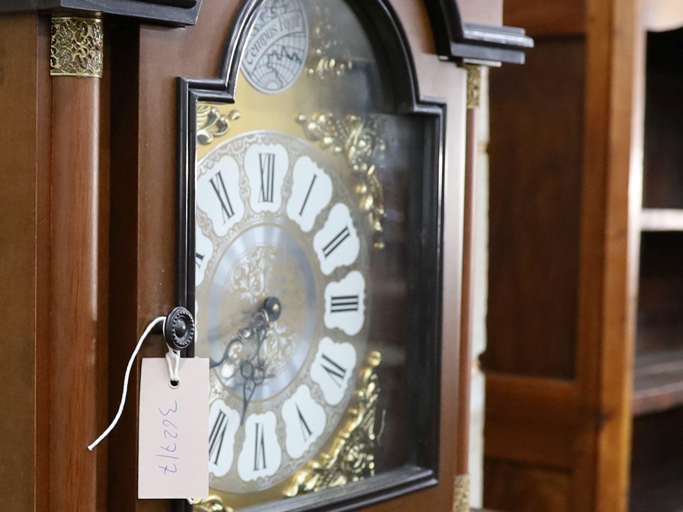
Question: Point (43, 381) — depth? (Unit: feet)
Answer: 4.1

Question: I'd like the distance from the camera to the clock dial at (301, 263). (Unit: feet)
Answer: 4.7

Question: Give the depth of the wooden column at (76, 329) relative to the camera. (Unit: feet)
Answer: 4.1

